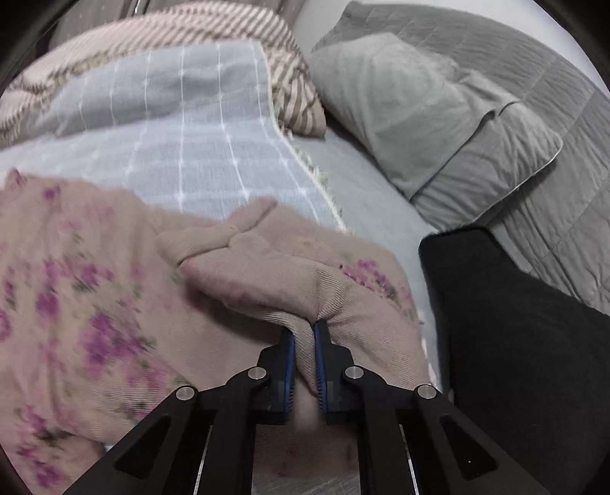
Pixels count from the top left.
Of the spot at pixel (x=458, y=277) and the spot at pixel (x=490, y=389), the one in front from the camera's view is the spot at pixel (x=490, y=389).
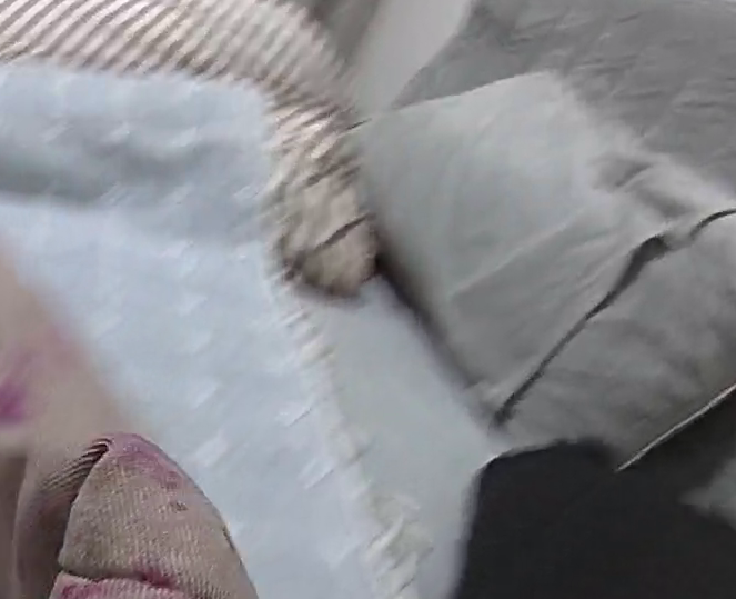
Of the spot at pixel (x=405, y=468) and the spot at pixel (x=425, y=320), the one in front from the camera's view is the spot at pixel (x=405, y=468).
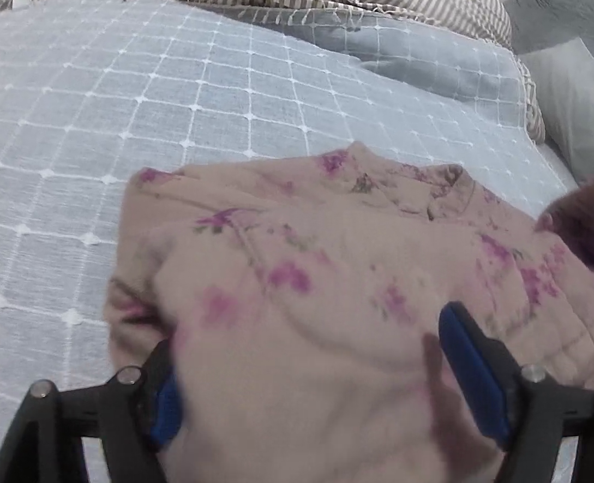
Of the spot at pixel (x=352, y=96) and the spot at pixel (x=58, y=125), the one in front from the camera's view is the spot at pixel (x=58, y=125).
